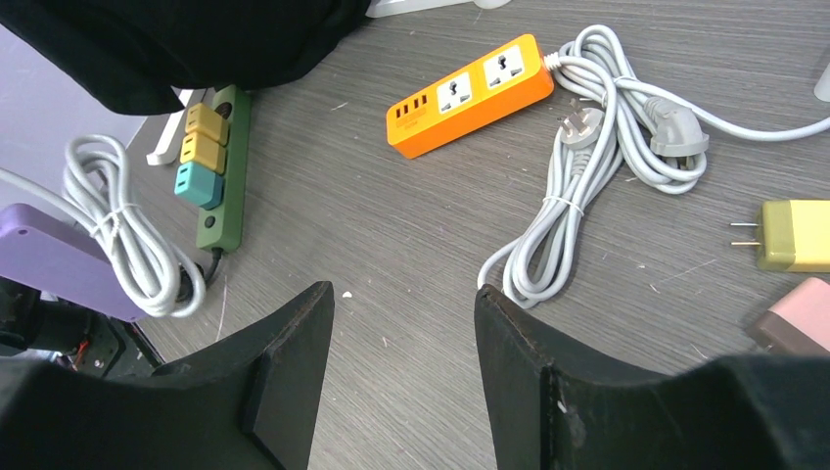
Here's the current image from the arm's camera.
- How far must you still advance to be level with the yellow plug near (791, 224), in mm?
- 84 millimetres
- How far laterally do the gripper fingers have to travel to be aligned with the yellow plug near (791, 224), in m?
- 0.231 metres right
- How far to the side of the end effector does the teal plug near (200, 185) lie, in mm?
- 236 millimetres left
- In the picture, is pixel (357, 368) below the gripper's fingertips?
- yes
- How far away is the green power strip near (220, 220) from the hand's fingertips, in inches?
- 16.3 inches
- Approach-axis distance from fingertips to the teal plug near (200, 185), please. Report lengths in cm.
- 27.7 centimetres
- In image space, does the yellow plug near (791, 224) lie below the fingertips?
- no
